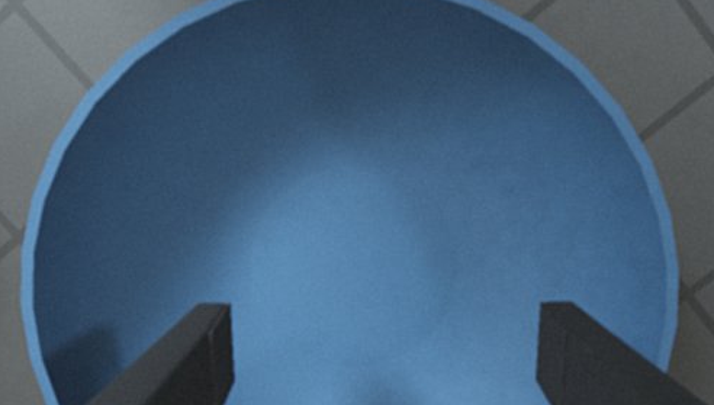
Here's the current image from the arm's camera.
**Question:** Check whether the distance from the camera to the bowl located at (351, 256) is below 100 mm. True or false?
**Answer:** False.

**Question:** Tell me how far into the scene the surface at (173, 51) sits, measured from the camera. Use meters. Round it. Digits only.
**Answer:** 0.14

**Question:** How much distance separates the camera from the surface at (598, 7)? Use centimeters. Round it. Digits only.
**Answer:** 17

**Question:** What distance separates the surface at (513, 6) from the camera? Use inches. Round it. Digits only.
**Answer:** 7

